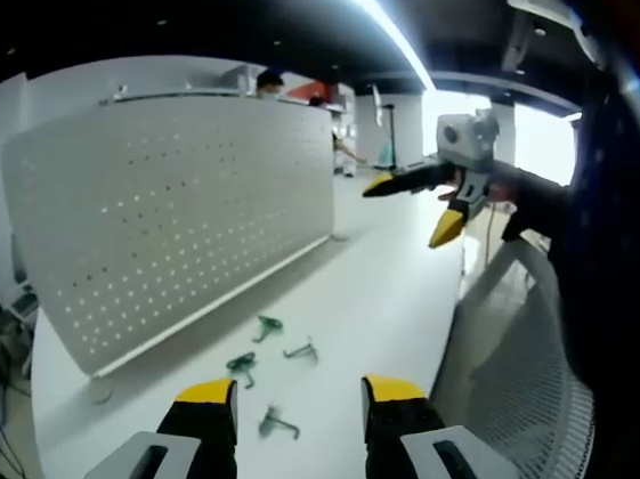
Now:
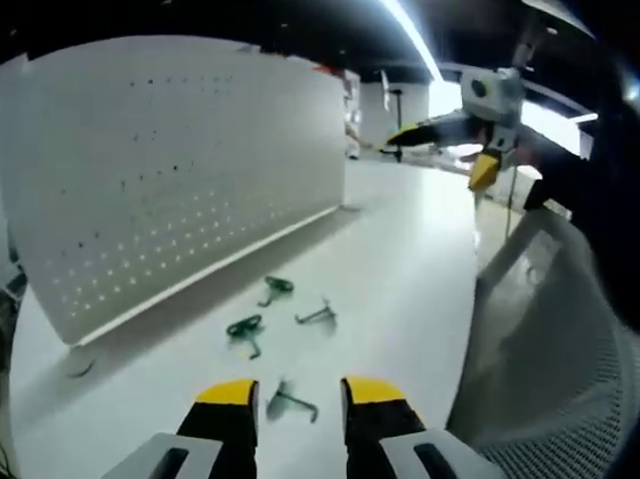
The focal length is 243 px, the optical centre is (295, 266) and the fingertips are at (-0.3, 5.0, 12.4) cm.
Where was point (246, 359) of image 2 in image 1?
[242, 389]
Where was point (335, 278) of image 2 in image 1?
[321, 314]
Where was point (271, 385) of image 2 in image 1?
[261, 410]
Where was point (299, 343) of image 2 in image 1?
[286, 376]
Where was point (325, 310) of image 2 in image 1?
[308, 346]
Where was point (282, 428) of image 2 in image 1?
[270, 444]
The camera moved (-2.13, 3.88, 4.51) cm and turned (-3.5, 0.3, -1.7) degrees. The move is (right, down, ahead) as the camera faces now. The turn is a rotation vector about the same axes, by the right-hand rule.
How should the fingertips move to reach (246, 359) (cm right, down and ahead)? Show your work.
Match in image 1: (242, 389)
Lens distortion: too large to triangulate
Depth by eye ≈ 23.4 cm
Right of the camera ≈ -5.0 cm
Down from the camera ≈ 9.6 cm
Offset = (right, down, depth) - fingertips = (-5.0, 9.6, 23.4) - (-0.3, 5.0, 12.4) = (-4.7, 4.6, 11.0) cm
Would the fingertips close on that exact spot? no
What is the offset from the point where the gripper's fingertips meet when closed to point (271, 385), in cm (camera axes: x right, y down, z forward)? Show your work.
Match in image 1: (261, 410)
Lens distortion: too large to triangulate
Depth by eye ≈ 20.7 cm
Right of the camera ≈ -2.3 cm
Down from the camera ≈ 11.2 cm
Offset = (right, down, depth) - fingertips = (-2.3, 11.2, 20.7) - (-0.3, 5.0, 12.4) = (-2.0, 6.2, 8.3) cm
Would the fingertips close on that exact spot? no
